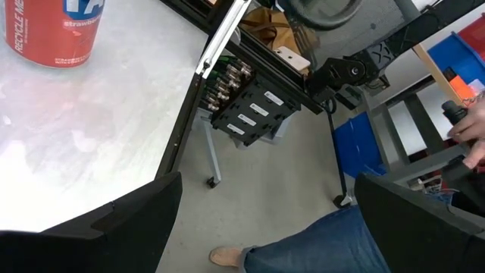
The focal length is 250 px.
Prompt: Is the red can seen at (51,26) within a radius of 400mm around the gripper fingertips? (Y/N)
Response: Y

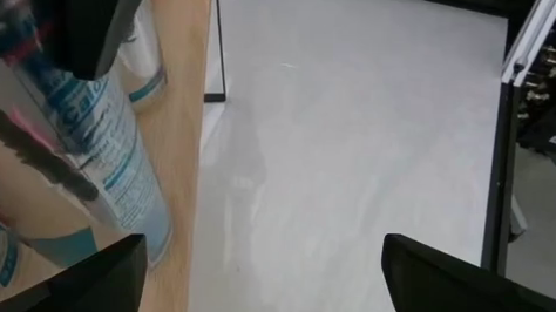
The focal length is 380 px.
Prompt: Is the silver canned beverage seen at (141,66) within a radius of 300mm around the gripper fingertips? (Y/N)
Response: Y

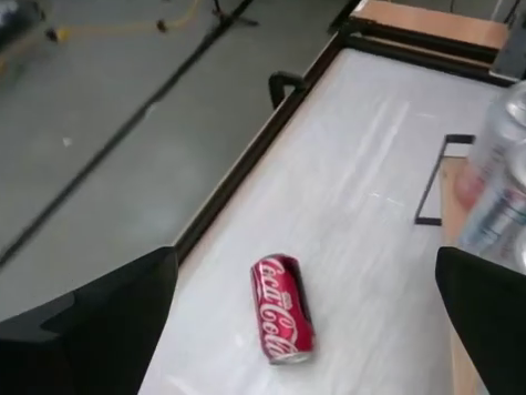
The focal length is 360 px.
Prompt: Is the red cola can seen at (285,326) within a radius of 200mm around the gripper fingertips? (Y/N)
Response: N

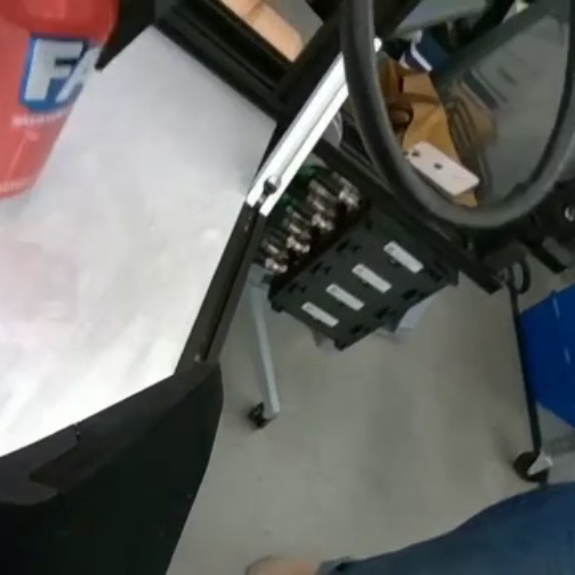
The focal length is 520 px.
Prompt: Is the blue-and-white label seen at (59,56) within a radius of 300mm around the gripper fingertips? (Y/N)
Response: Y

